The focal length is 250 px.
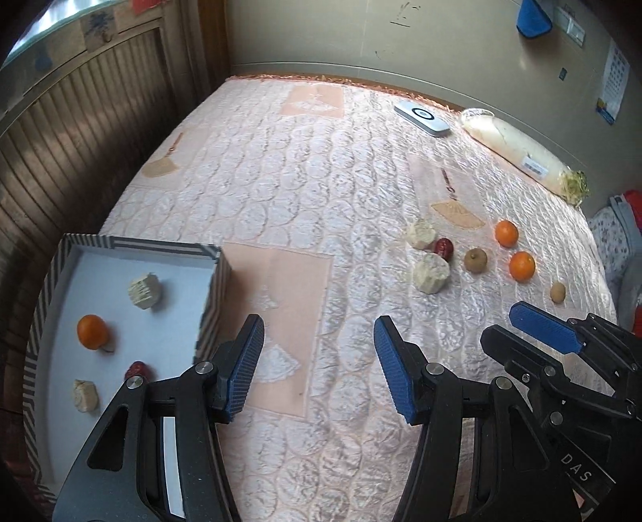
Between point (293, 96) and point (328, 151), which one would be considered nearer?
point (328, 151)

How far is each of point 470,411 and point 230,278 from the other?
0.192 meters

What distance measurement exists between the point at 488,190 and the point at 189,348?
40.8 centimetres

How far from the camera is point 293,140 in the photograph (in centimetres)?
30.1

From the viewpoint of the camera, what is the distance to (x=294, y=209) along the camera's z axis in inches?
9.45

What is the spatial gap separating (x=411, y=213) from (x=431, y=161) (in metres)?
0.120

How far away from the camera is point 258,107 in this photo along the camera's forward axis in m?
0.350

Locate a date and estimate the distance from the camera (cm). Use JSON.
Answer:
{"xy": [138, 370], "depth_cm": 14.1}

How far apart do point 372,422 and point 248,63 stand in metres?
0.833

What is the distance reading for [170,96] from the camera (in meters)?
0.404

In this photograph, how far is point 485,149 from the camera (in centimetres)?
34.1

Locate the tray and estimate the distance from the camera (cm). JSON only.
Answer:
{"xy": [141, 244], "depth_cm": 18.0}

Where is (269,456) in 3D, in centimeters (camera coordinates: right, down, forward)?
(-3.5, 14.0, 13.6)

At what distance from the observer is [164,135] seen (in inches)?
17.36

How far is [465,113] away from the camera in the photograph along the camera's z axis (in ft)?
1.082

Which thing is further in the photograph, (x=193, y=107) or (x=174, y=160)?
(x=193, y=107)

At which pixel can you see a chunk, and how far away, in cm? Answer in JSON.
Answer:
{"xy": [145, 291], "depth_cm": 16.3}

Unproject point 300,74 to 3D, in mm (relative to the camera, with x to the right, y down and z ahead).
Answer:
(-39, -433, 448)

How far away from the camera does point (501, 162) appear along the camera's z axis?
0.328m

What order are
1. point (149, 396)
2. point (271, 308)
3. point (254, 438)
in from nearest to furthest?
point (149, 396) < point (254, 438) < point (271, 308)
